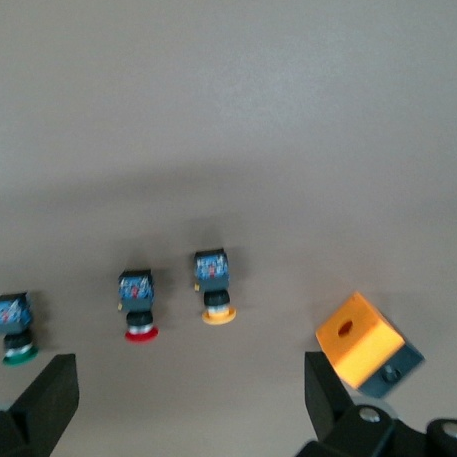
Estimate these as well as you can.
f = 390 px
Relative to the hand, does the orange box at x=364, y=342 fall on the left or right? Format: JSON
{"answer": "right"}
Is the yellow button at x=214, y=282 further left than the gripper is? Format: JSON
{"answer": false}
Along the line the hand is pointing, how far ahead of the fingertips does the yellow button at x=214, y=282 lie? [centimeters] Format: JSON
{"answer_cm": 25.6}
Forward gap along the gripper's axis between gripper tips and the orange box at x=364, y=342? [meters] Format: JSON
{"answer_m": 0.209}
